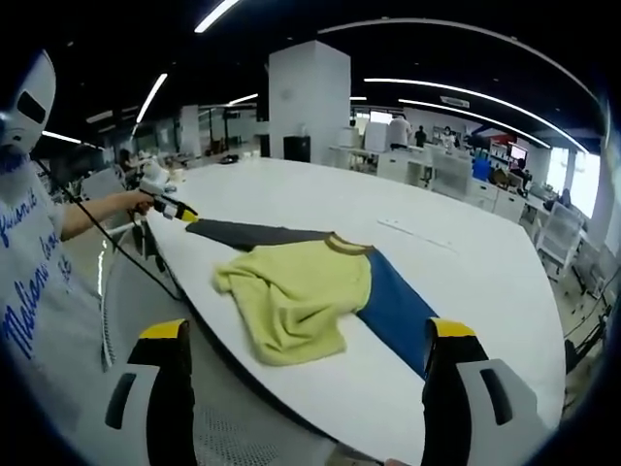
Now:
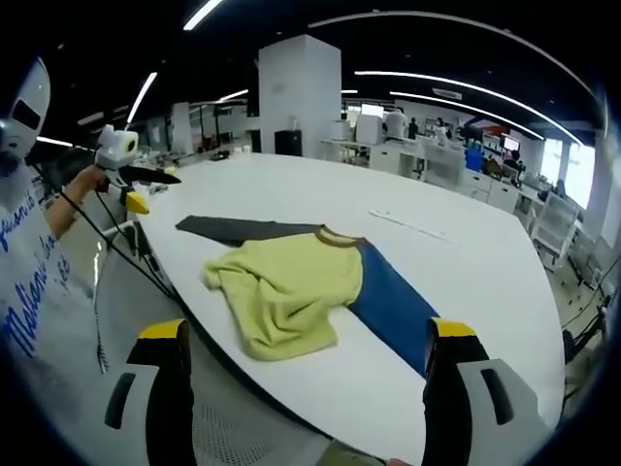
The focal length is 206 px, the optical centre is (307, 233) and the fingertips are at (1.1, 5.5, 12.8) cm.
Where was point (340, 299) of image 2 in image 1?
[349, 306]
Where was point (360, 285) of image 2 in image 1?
[368, 293]
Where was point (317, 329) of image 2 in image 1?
[326, 335]
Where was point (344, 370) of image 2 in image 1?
[352, 376]
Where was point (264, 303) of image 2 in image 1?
[274, 308]
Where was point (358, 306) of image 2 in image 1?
[366, 313]
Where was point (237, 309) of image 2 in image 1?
[247, 313]
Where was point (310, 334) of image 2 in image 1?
[319, 340]
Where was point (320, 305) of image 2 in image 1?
[330, 311]
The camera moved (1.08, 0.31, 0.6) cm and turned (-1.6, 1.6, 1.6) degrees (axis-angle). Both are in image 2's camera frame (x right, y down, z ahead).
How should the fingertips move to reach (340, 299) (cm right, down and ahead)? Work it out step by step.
In image 1: (349, 306)
Lens distortion: small
With the camera's turn undone = (349, 306) rotated by (1.6, -1.6, -1.6) degrees = (345, 298)
Parallax in x = 345 - 340 = 5 px, too small to triangulate
Estimated depth ≈ 33.2 cm
Right of the camera ≈ 5.5 cm
Down from the camera ≈ 11.2 cm
Offset = (right, down, depth) - fingertips = (5.5, 11.2, 33.2) - (1.1, 5.5, 12.8) = (4.4, 5.7, 20.4) cm
Between the fingers? no
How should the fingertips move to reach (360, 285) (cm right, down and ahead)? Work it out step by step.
In image 1: (368, 293)
Lens distortion: small
With the camera's turn undone = (368, 293) rotated by (1.6, -1.6, -1.6) degrees = (363, 285)
Parallax in x = 363 - 360 = 3 px, too small to triangulate
Estimated depth ≈ 36.9 cm
Right of the camera ≈ 9.9 cm
Down from the camera ≈ 9.9 cm
Offset = (right, down, depth) - fingertips = (9.9, 9.9, 36.9) - (1.1, 5.5, 12.8) = (8.8, 4.4, 24.1) cm
Between the fingers? no
